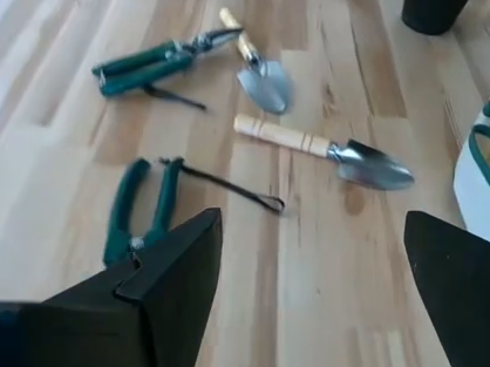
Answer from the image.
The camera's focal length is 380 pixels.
Query: What distance lies between the wooden handle near (251, 127) and the tips of the gripper in centimeters?
Result: 26.6
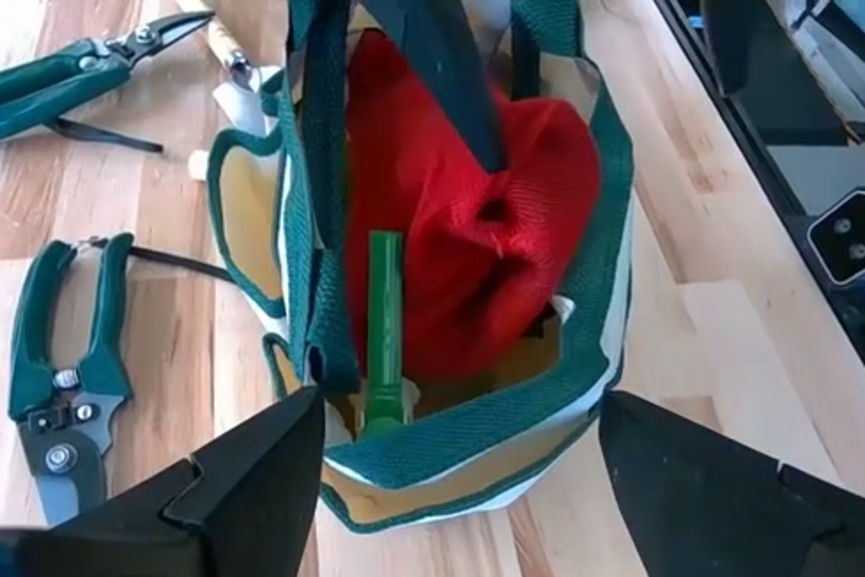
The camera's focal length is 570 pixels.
Query: What distance lies between the bag near (460, 461) and the tips of the gripper in centimeters?
Result: 3.7
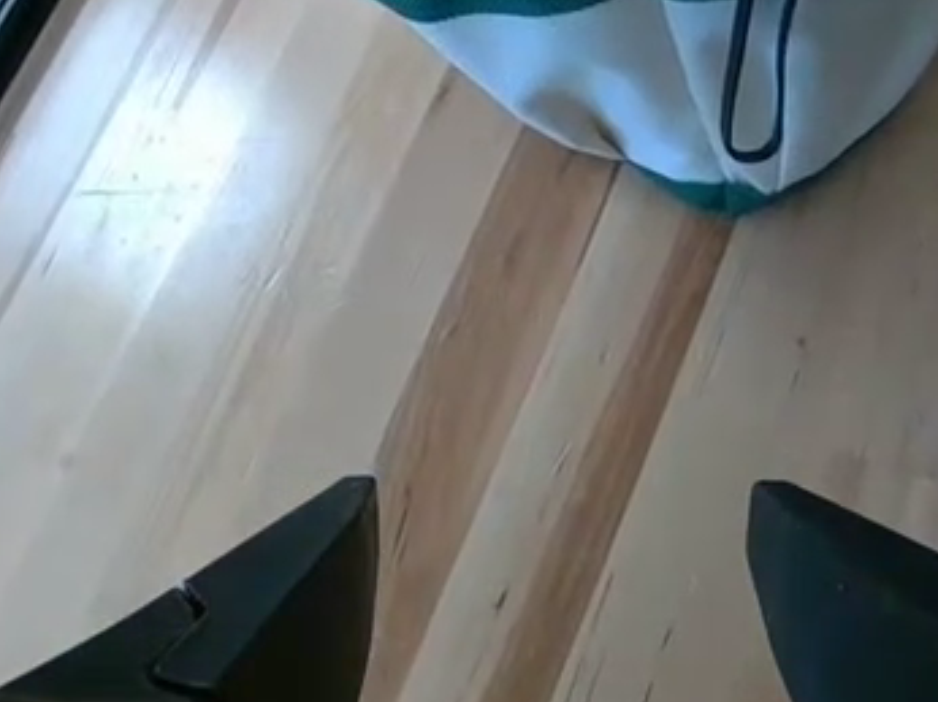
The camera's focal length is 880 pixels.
Query: What distance lies between the bag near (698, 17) and the tips of the gripper in centimeters?
Result: 13.0
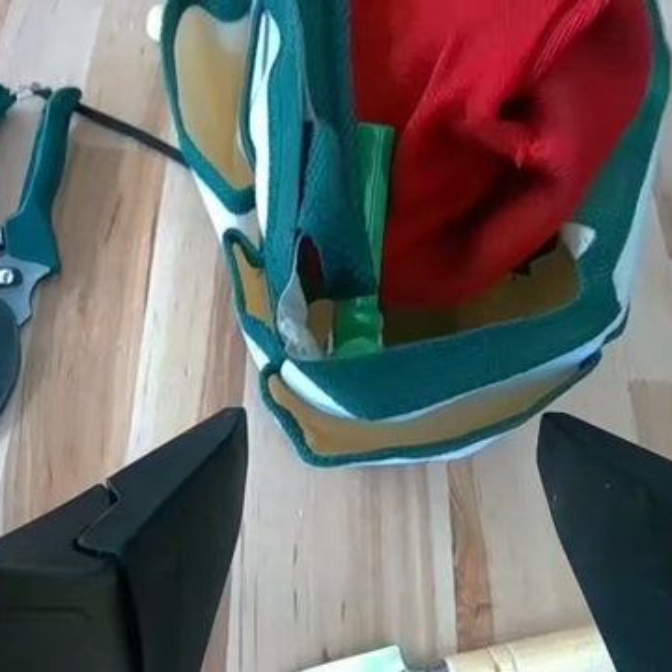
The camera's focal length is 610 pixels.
Query: What distance lies between the bag near (411, 402) and the tips of the gripper in centimeters?
Result: 2.6
